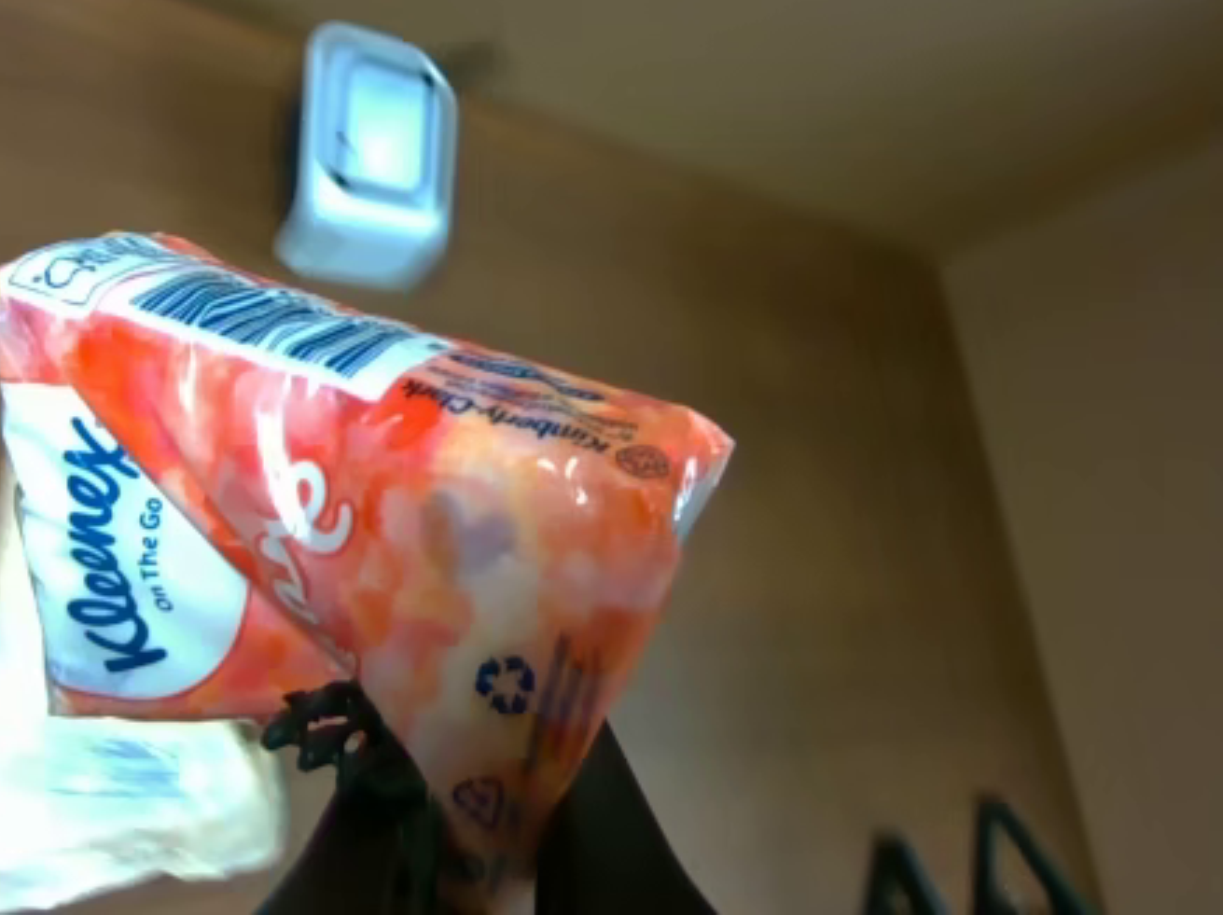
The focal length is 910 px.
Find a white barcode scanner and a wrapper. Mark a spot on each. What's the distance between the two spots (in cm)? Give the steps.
White barcode scanner: pixel (365, 230), depth: about 52.2 cm
Wrapper: pixel (446, 493), depth: about 6.8 cm
Difference across the image: about 13.2 cm
Depth difference = 52.2 - 6.8 = 45.4 cm
Straight-line distance = sqrt(difference across the image^2 + depth difference^2) = sqrt(13.2^2 + 45.4^2) = 47.3 cm
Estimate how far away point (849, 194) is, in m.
0.89
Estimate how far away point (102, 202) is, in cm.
49.3
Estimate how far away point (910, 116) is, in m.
0.77
